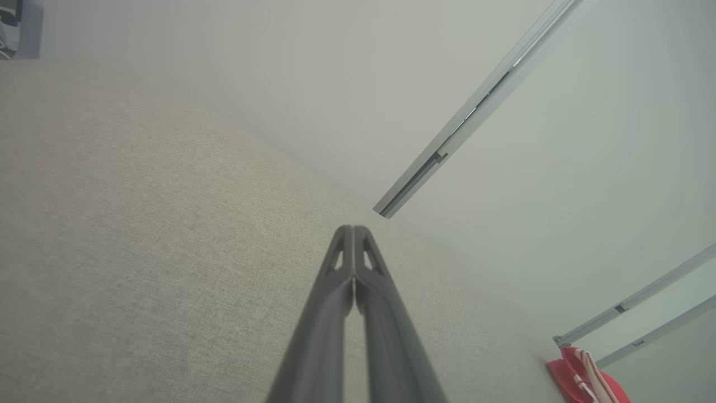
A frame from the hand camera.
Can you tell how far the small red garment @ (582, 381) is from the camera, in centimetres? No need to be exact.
approximately 42 cm
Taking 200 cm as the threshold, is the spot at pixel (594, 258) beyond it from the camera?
no
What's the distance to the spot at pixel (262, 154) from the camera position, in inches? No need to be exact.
approximately 16 in
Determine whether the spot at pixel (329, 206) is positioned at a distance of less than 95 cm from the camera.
yes
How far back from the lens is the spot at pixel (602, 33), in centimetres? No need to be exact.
approximately 60 cm
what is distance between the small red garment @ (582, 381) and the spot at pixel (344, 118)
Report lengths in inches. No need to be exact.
approximately 28 in
